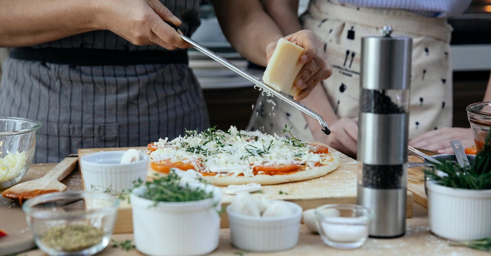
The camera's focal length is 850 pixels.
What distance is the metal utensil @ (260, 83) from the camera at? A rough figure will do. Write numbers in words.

One thousand one hundred forty-two millimetres.

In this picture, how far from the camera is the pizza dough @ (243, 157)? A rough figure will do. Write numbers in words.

One thousand one hundred four millimetres.

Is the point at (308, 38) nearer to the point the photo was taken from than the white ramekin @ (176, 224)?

Nope.

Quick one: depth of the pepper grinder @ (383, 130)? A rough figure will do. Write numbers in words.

Eight hundred seventy-five millimetres.

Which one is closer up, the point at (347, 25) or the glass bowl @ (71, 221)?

The glass bowl @ (71, 221).

